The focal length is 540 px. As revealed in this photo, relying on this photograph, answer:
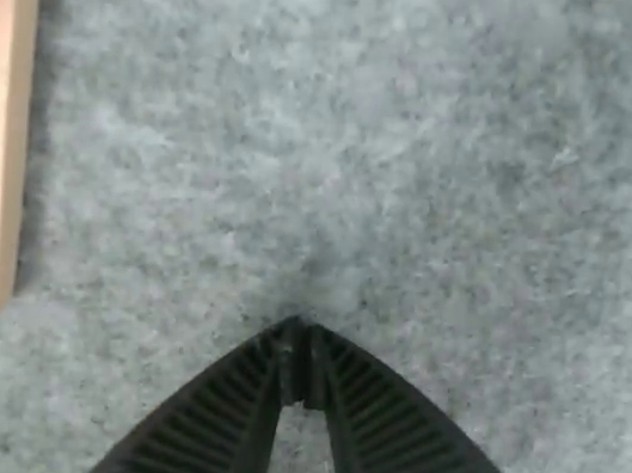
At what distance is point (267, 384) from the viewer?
0.325 feet

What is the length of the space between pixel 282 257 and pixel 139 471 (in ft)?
0.162

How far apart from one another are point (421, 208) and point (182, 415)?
0.201 ft

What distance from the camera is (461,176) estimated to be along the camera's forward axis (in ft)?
0.367

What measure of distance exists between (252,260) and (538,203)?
0.061 metres

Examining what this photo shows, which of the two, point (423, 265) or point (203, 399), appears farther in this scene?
point (423, 265)

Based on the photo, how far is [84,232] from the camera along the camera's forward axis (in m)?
0.111

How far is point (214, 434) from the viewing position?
8.8cm

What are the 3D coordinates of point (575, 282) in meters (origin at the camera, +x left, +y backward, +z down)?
(-0.057, -0.119, 0.010)

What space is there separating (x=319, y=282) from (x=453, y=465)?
0.154 feet

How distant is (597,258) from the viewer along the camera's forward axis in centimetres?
11.7

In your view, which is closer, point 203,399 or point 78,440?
point 203,399

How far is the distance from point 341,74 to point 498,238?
0.048 m

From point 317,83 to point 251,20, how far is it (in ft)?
0.055

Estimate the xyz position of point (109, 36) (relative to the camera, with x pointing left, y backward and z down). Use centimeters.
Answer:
(3.9, -10.3, -3.7)

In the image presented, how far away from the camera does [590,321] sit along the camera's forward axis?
0.121 meters

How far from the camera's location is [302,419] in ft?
0.397

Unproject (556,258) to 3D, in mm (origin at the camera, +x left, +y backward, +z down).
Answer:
(-52, -117, 5)

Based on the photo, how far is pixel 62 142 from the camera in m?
0.107

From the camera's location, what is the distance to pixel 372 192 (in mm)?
112
